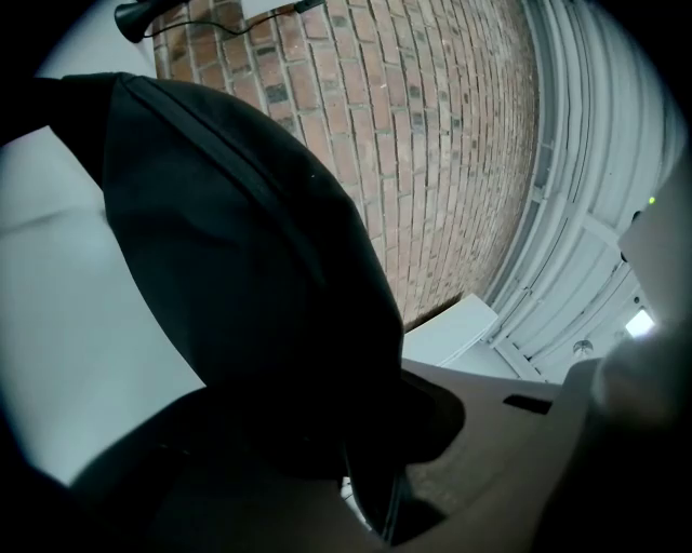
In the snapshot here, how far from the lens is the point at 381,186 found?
16.70 inches

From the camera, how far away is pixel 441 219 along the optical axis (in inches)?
23.09

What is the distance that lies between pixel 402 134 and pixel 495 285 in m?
1.853

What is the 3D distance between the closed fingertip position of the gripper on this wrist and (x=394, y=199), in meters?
0.476

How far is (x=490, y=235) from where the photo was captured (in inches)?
32.73

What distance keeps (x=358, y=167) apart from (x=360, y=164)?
0.010 meters

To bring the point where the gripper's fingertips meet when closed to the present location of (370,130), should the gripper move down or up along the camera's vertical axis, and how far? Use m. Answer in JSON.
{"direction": "up", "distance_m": 0.412}

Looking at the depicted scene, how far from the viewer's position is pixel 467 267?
0.918 metres

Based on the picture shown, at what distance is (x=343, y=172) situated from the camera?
36.8cm

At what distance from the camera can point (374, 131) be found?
0.326m

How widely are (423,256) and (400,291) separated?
0.646 feet

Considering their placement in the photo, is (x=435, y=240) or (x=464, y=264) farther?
(x=464, y=264)

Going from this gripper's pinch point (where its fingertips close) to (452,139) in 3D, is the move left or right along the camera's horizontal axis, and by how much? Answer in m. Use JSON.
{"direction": "right", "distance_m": 0.347}

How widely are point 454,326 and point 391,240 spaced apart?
0.784m

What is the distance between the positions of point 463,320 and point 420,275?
536 mm

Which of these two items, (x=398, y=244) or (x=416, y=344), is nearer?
(x=398, y=244)

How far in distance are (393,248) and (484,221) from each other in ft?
2.111

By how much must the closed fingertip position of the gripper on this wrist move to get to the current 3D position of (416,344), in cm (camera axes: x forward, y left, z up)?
(77.9, -41.5, -35.6)

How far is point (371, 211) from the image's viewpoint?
18.15 inches

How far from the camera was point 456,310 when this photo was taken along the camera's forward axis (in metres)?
0.984

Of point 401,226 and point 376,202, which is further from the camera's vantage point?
point 401,226

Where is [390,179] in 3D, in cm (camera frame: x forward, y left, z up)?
(42.1, -12.9, 27.5)

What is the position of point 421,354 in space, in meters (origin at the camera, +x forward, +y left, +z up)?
(0.838, -0.432, -0.457)

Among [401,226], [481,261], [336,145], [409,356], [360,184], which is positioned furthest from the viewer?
[481,261]

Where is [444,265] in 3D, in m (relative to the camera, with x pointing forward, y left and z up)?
(0.788, -0.524, 0.055)

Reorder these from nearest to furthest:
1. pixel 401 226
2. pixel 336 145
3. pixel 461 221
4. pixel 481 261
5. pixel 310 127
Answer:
pixel 310 127, pixel 336 145, pixel 401 226, pixel 461 221, pixel 481 261

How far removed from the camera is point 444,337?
2.877 feet
